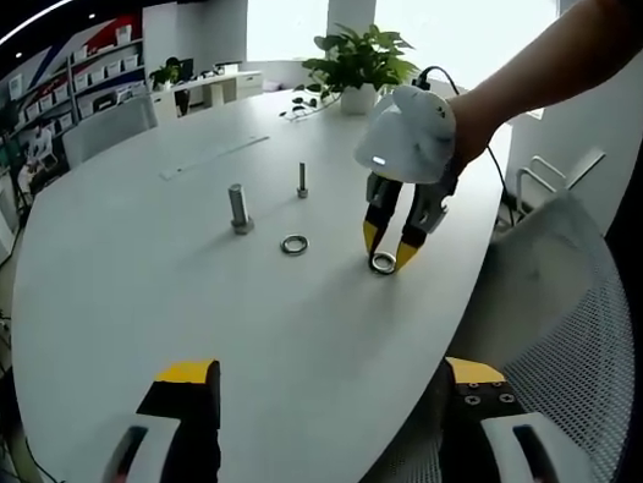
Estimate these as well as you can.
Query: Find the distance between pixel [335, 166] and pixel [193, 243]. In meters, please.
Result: 0.310
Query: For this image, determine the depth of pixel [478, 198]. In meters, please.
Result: 0.453
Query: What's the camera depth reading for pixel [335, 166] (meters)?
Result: 0.502
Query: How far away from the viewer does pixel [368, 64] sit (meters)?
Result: 0.691
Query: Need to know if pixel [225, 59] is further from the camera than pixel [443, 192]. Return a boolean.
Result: true
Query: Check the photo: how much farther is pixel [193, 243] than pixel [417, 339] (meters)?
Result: 0.091
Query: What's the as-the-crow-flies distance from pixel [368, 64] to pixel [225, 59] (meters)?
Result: 3.563
